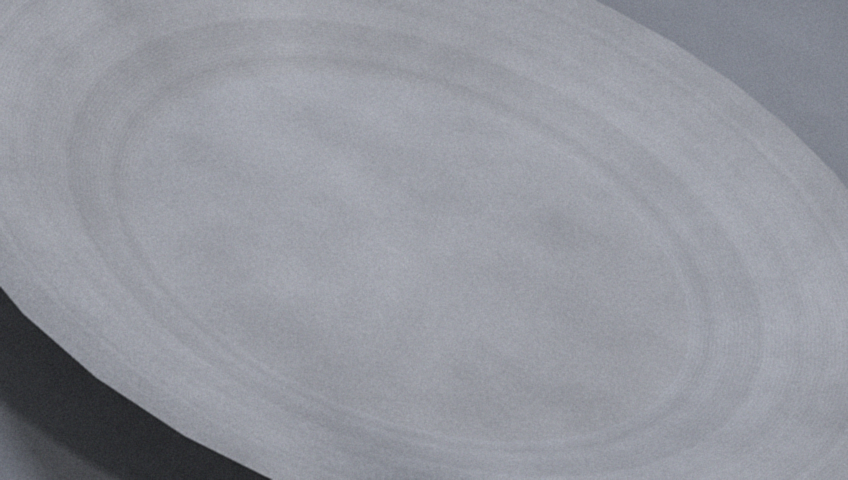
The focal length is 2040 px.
From the lens, pixel 790,152 is about 19.1 inches away.
The plate at 425,239 appears at a camera distance of 17.2 inches.
Pixel 581,323 sits 16.9 inches from the camera.
